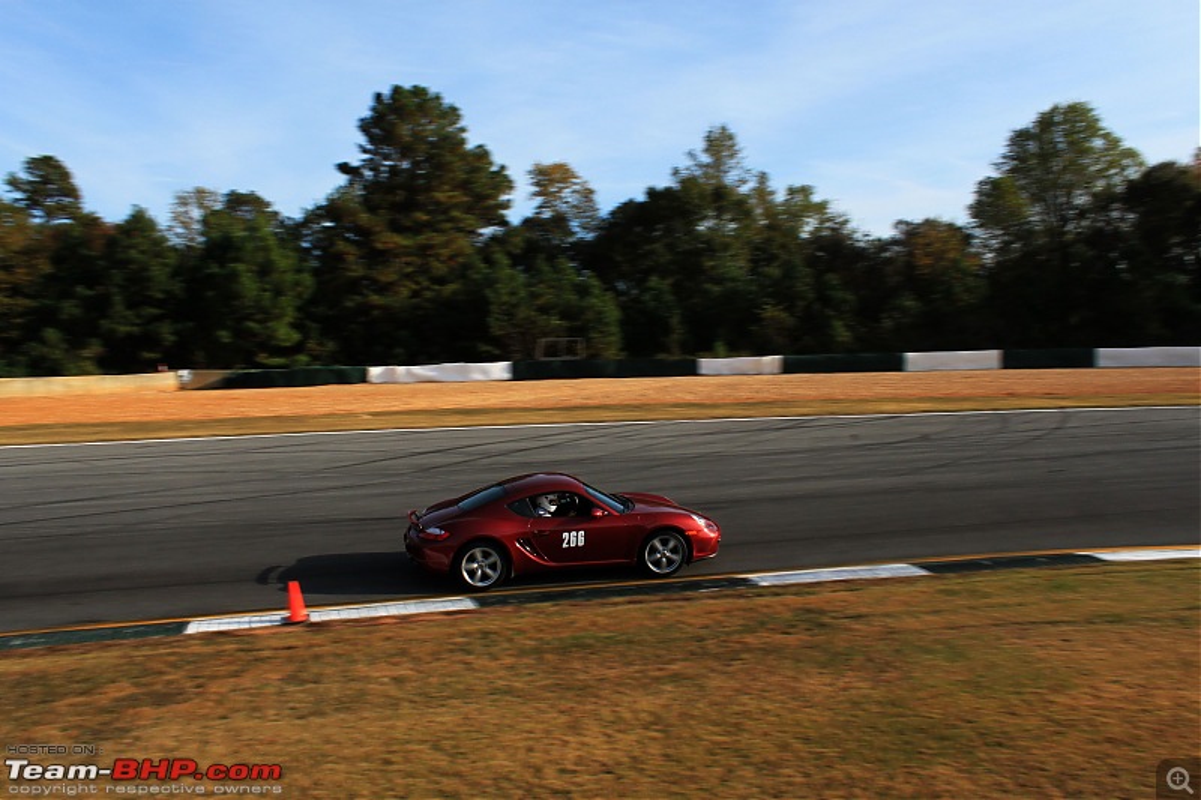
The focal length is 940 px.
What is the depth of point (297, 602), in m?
8.523
